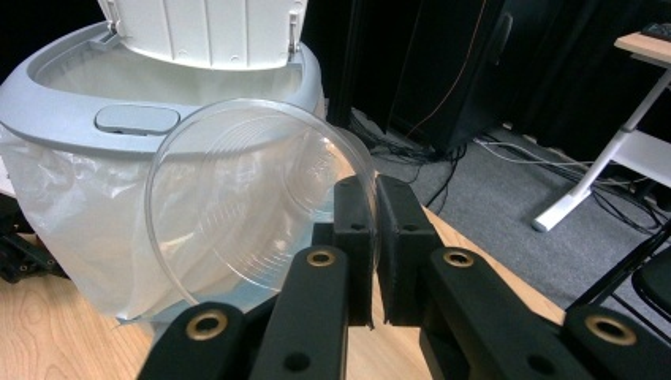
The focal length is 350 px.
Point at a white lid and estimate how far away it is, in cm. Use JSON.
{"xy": [222, 35], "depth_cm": 29.0}
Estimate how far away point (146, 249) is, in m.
0.200
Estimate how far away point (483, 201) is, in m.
1.529
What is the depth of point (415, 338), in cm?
37.0
